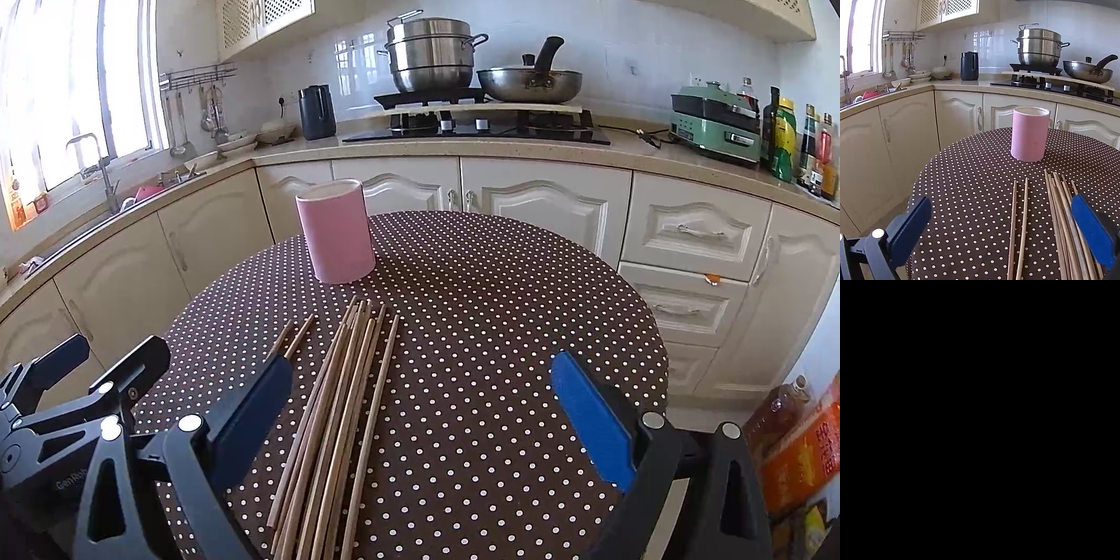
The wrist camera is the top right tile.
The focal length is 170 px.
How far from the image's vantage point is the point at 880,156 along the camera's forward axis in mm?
868

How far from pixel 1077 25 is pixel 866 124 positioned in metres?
1.54

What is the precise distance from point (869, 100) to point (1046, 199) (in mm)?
957

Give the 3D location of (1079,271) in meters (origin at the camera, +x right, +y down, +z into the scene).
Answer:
(0.111, 0.155, 0.126)

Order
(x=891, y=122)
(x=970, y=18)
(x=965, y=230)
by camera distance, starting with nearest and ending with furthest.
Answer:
1. (x=965, y=230)
2. (x=891, y=122)
3. (x=970, y=18)

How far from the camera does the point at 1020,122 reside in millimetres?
342

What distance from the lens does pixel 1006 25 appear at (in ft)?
3.97

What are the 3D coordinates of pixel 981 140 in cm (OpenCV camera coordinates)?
(0.5, 0.1, 47.5)

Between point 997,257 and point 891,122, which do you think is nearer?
point 997,257

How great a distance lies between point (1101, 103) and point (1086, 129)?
0.494 feet

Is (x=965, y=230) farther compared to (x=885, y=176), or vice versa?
(x=885, y=176)

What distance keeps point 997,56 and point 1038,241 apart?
148.7cm

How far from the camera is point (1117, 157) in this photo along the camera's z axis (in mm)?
357

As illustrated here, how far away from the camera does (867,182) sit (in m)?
0.80

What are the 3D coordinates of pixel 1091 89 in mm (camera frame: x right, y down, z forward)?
(664, -323, 833)

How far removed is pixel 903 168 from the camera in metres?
1.04

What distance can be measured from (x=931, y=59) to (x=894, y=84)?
0.63 meters

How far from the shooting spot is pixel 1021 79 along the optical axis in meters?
0.98

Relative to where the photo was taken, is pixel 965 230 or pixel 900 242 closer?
pixel 900 242

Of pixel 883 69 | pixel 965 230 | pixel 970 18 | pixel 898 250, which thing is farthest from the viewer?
pixel 883 69

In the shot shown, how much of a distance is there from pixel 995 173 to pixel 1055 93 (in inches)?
24.49

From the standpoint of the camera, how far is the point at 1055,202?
23.8 centimetres

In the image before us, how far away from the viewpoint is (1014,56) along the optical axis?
1.30 metres
